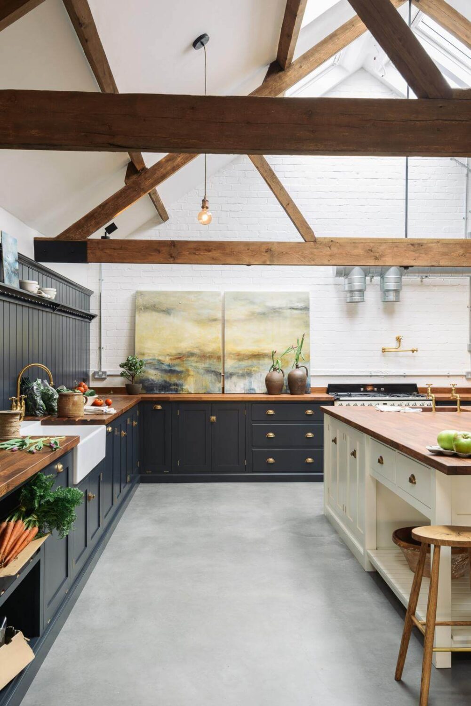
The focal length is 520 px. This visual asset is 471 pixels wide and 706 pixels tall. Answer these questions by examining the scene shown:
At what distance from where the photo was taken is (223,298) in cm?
695

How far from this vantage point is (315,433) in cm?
629

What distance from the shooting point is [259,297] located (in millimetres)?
6906

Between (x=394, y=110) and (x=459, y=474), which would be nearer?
(x=459, y=474)

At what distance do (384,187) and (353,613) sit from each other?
588 cm

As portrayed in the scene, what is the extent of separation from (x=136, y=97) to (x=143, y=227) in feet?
14.0

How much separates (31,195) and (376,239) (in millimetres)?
3415

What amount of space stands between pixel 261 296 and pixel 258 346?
0.67 m

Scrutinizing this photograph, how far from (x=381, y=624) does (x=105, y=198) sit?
4.49 meters

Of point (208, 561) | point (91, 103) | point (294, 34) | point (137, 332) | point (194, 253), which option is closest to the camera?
point (91, 103)

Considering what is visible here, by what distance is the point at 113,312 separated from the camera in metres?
6.92

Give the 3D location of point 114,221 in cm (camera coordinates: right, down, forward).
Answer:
(-146, -158, 627)

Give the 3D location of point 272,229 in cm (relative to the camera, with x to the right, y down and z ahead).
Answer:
(50, -168, 710)

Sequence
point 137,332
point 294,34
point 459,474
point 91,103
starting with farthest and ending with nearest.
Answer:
point 137,332 → point 294,34 → point 91,103 → point 459,474

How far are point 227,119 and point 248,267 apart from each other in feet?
13.5

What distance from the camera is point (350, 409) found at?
4.72 metres

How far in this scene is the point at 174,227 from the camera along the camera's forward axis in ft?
23.2

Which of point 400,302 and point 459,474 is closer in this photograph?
point 459,474

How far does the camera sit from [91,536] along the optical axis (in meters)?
3.52

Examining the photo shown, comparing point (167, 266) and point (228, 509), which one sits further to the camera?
point (167, 266)

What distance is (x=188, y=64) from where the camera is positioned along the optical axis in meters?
4.21

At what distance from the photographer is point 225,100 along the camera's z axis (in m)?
2.92

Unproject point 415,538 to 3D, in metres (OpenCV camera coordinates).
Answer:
(0.76, 0.78, 2.18)
